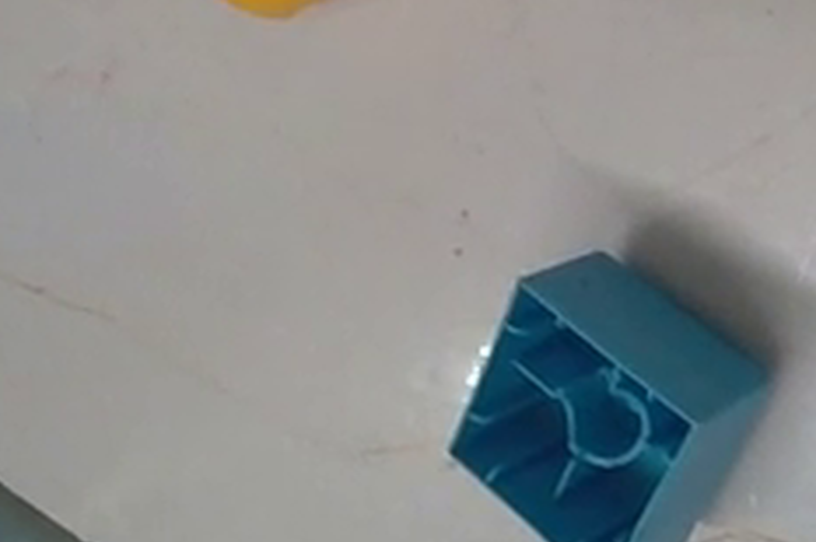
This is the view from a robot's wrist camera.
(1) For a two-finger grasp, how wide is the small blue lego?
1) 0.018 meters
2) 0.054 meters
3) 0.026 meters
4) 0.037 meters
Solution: 4) 0.037 meters
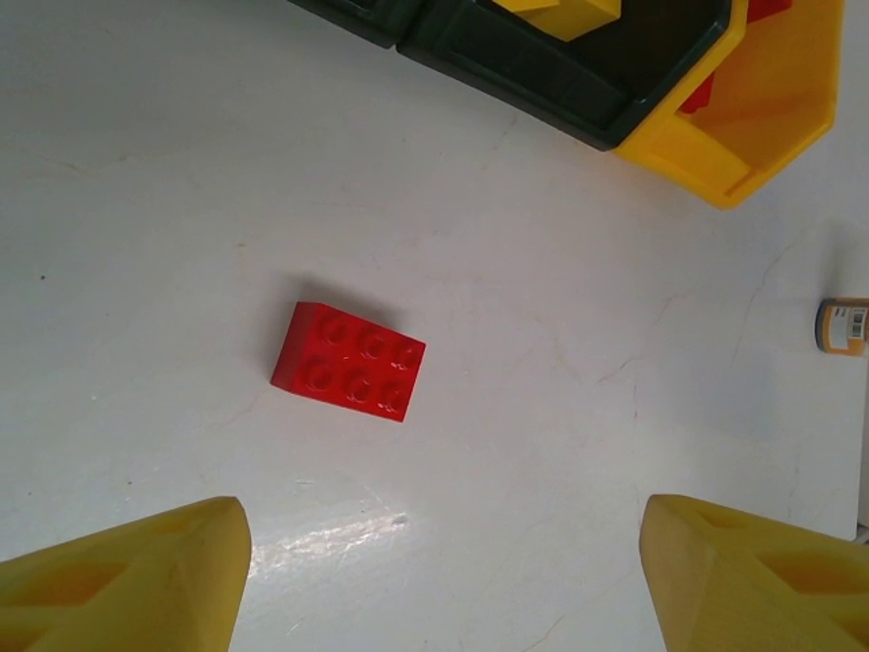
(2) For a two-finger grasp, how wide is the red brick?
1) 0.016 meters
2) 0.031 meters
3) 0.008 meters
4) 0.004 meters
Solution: 2) 0.031 meters
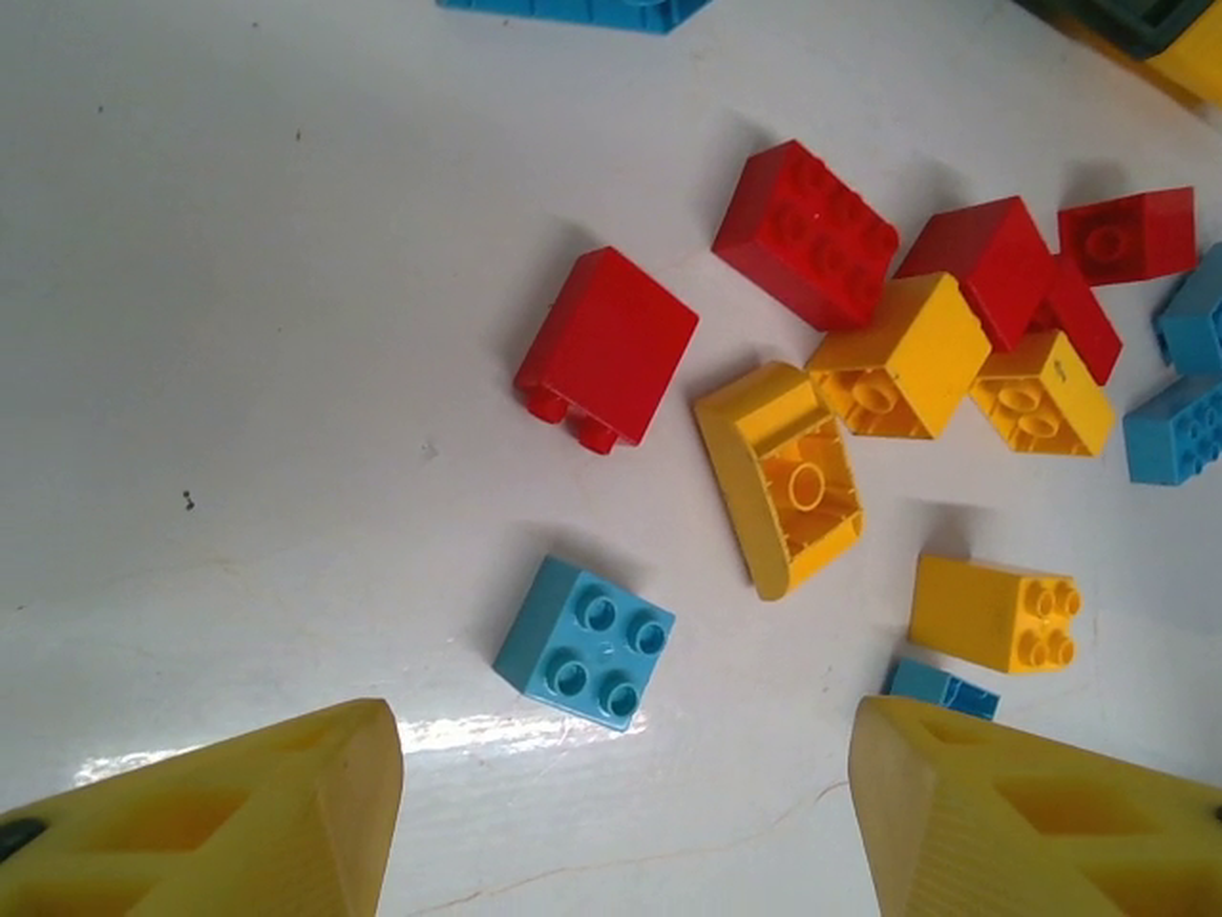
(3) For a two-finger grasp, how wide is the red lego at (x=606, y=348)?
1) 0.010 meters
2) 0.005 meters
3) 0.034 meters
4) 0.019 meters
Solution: 3) 0.034 meters
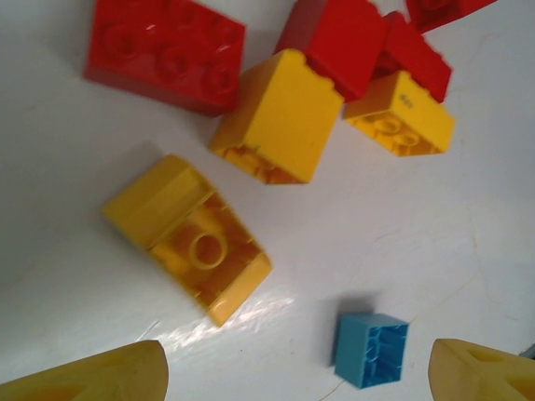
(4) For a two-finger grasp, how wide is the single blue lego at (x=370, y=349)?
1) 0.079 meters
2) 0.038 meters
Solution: 2) 0.038 meters
